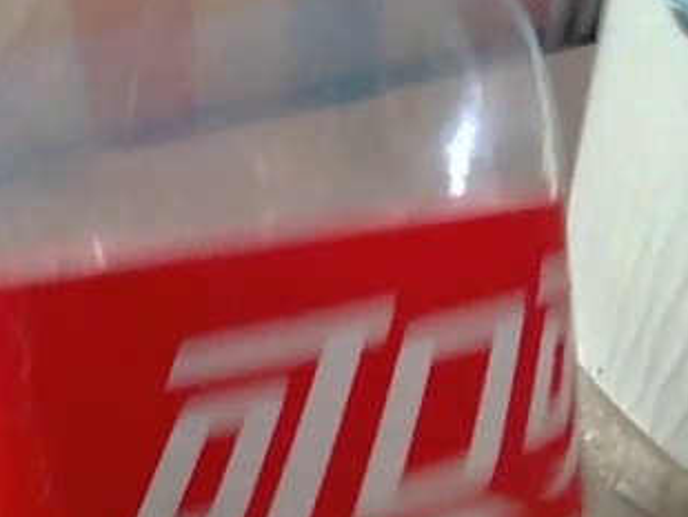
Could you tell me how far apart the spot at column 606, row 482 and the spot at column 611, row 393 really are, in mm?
I'd say 60 mm.
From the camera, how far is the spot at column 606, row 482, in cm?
Its depth is about 46.8 cm.
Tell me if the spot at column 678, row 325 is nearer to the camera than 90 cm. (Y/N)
Y.
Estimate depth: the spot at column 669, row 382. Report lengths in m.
That's 0.399 m.
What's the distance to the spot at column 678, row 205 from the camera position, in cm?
The depth is 34.6 cm.
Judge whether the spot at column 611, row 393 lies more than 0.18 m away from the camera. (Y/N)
Y.
